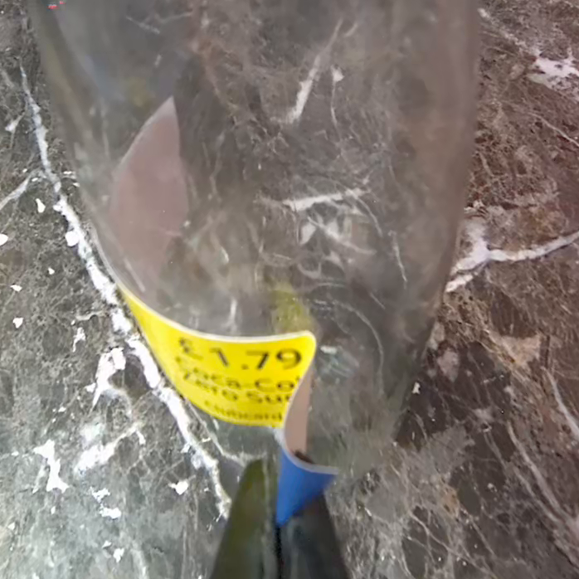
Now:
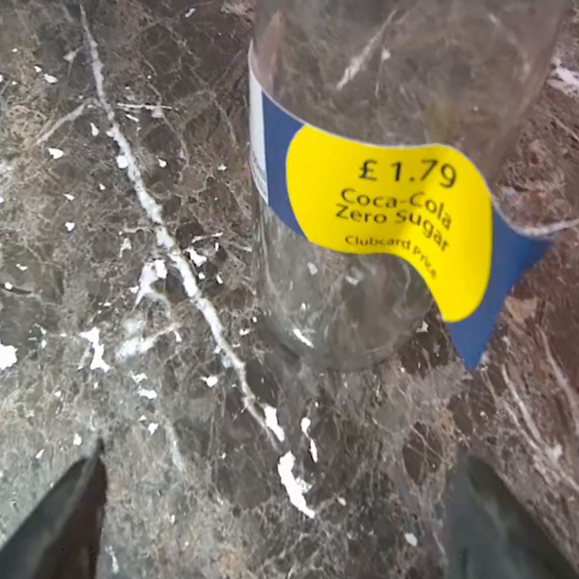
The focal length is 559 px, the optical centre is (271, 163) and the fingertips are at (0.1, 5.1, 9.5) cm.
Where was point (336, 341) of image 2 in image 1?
[317, 420]
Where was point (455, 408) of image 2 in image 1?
[459, 483]
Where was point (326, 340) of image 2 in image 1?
[305, 420]
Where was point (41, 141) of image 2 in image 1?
out of view
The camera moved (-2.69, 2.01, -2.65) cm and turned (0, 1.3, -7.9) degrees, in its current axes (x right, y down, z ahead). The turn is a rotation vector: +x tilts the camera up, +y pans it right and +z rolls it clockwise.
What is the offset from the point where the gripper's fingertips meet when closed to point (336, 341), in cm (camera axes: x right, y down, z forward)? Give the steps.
Same point in image 1: (317, 420)
Lens distortion: small
With the camera's turn undone = (317, 420) rotated by (0, -1.3, 7.9) degrees = (269, 423)
Parallax in y = 423 - 341 = 82 px
Pixels from centre = 423 - 163 = 260 px
Depth = (focal length * move down - pixels from centre * move ahead) / parallax = (559 * 2.01 - 260 * (-2.65)) / 82 = (1123.59 - (-689)) / 82 = 1812.59 / 82 = 22.1 cm
Right of the camera ≈ 2.6 cm
Down from the camera ≈ 6.5 cm
From the fingertips = (right, down, depth) - fingertips = (2.6, 6.5, 22.1) - (0.1, 5.1, 9.5) = (2.5, 1.4, 12.6) cm
Between the fingers? no
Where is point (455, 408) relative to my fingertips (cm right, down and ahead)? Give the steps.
Same point in image 1: (459, 483)
Lens distortion: small
With the camera's turn undone = (459, 483) rotated by (0, -1.3, 7.9) degrees = (400, 503)
Parallax in y = 503 - 408 = 95 px
Pixels from centre = 503 - 163 = 340 px
Depth = (focal length * move down - pixels from centre * move ahead) / parallax = (559 * 2.01 - 340 * (-2.65)) / 95 = (1123.59 - (-901)) / 95 = 2024.59 / 95 = 21.3 cm
Right of the camera ≈ 7.0 cm
Down from the camera ≈ 8.7 cm
From the fingertips = (right, down, depth) - fingertips = (7.0, 8.7, 21.3) - (0.1, 5.1, 9.5) = (6.9, 3.6, 11.8) cm
Between the fingers? no
